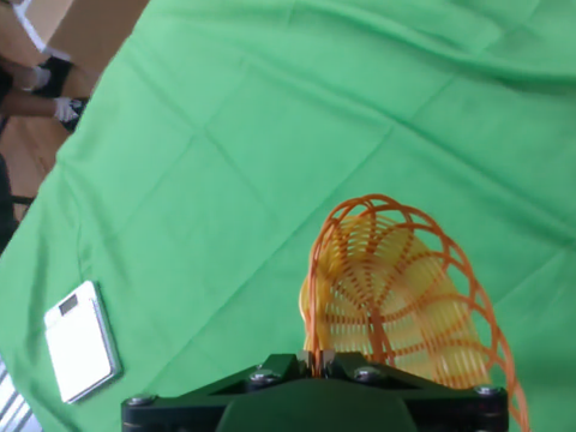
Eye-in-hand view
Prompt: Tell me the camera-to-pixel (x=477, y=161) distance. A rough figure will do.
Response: 46 centimeters.

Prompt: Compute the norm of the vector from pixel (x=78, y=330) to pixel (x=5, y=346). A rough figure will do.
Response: 17 centimeters.

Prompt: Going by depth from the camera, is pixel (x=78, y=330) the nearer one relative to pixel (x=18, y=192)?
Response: Yes.

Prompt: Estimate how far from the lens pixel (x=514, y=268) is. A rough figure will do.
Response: 43 centimeters.

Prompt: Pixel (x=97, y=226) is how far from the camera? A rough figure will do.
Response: 72 centimeters.

